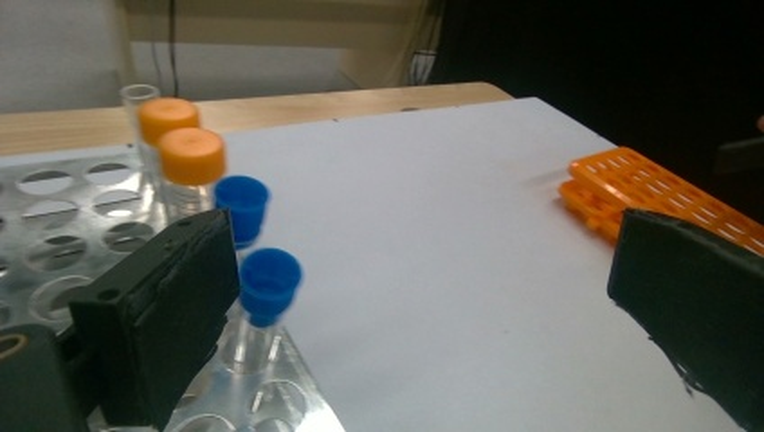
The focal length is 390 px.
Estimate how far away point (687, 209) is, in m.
0.36
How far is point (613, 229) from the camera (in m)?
0.36
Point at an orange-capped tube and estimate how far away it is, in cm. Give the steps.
Pixel: (191, 148)
Edge pixels: (165, 175), (224, 169)
Size in pixels = √((224 − 165)² + (175 − 169)²) = 59 px
True size ≈ 1.9 cm
Distance from the camera = focal length × true size ÷ size in pixels = 390 × 1.9 ÷ 59 = 12.6 cm
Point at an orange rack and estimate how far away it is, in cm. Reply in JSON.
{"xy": [618, 180], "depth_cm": 37.4}
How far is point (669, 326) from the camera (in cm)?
7.9
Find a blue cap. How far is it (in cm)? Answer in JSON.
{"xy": [271, 274], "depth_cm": 10.0}
